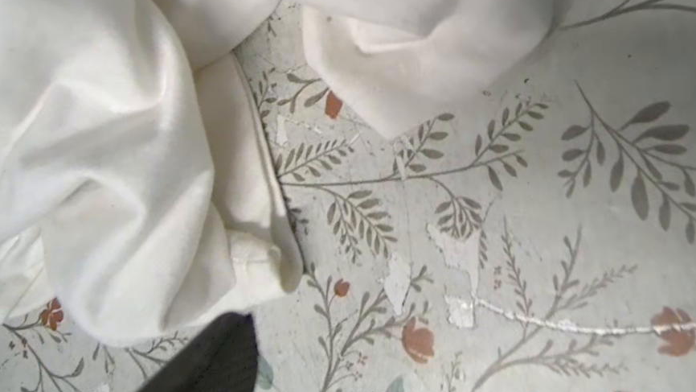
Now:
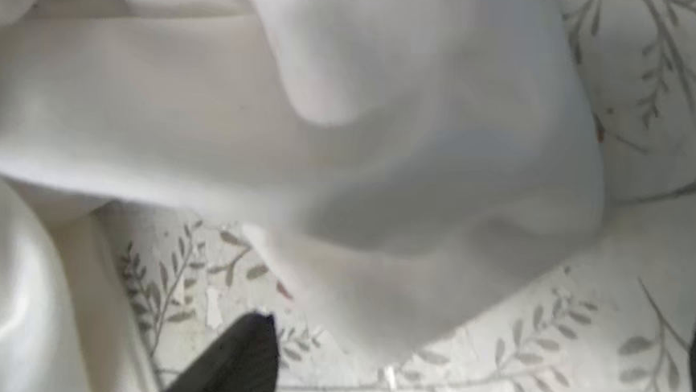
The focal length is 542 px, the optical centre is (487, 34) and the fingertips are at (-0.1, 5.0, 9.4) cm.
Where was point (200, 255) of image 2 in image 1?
[273, 92]
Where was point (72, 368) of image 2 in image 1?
[197, 138]
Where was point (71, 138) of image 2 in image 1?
out of view
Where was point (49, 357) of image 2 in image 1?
[177, 125]
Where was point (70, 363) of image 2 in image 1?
[195, 134]
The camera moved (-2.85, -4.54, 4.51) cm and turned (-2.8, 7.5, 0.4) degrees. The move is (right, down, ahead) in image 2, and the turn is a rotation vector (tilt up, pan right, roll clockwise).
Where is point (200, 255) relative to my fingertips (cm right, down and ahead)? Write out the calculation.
Same point in image 1: (273, 92)
Lens distortion: small
With the camera's turn undone = (273, 92) rotated by (2.8, -7.5, -0.4) degrees = (187, 70)
Parallax in y = 70 - 255 = -185 px
Pixels from centre = 70 - 34 = 36 px
Depth = (focal length * move down - pixels from centre * move ahead) / parallax = (542 * (-4.54) - 36 * 4.51) / (-185) = (-2460.68 - 162.36) / (-185) = -2623.04 / (-185) = 14.2 cm
Right of the camera ~ -7.5 cm
Down from the camera ~ 5.4 cm
Offset = (right, down, depth) - fingertips = (-7.5, 5.4, 14.2) - (-0.1, 5.0, 9.4) = (-7.4, 0.4, 4.8) cm
Between the fingers? no
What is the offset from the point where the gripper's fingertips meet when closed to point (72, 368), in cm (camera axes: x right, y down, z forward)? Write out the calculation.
Same point in image 1: (197, 138)
Lens distortion: small
With the camera's turn undone = (197, 138) rotated by (2.8, -7.5, -0.4) degrees = (102, 121)
Parallax in y = 121 - 368 = -247 px
Pixels from centre = 121 - 34 = 87 px
Depth = (focal length * move down - pixels from centre * move ahead) / parallax = (542 * (-4.54) - 87 * 4.51) / (-247) = (-2460.68 - 392.37) / (-247) = -2853.05 / (-247) = 11.6 cm
Right of the camera ~ -8.9 cm
Down from the camera ~ 6.8 cm
Offset = (right, down, depth) - fingertips = (-8.9, 6.8, 11.6) - (-0.1, 5.0, 9.4) = (-8.8, 1.8, 2.2) cm
Between the fingers? no
